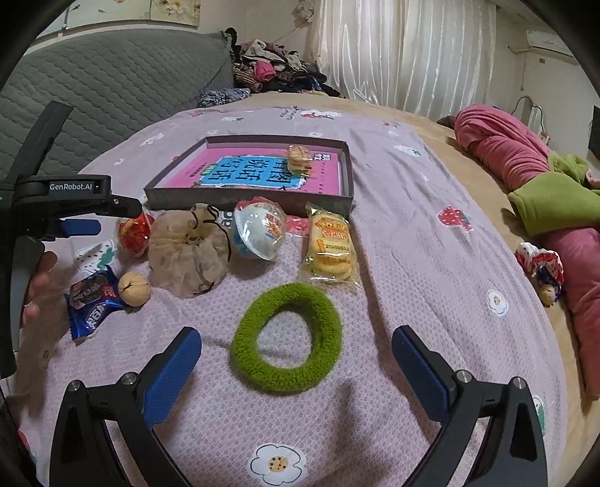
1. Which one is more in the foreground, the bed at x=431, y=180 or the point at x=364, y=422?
the point at x=364, y=422
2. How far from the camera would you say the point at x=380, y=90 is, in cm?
182.4 cm
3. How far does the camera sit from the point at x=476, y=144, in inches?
22.2 in
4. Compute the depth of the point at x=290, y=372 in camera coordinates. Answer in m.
0.128 m
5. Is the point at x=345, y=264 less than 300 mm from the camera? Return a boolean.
true
